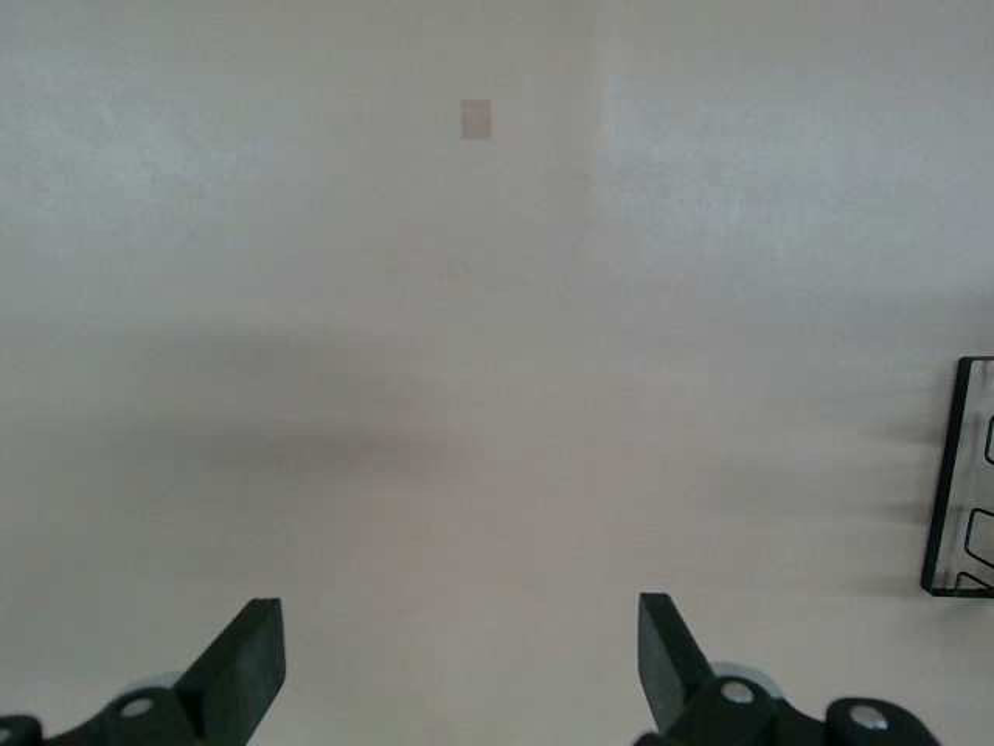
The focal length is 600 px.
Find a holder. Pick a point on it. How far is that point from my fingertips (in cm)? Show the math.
Where the fingertips would meet: at (464, 607), depth ~ 16.4 cm
Holder: at (943, 484), depth ~ 54.2 cm
Forward = object depth - fingertip depth = 54.2 - 16.4 = 37.8 cm
Right of the fingertips ~ 41.2 cm
Down from the fingertips ~ 3.3 cm
Straight-line distance = sqrt(forward**2 + right**2 + down**2) = sqrt(37.8**2 + 41.2**2 + 3.3**2) = 56.0 cm
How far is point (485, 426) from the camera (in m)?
0.530
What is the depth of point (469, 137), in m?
0.481
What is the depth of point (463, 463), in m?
0.537
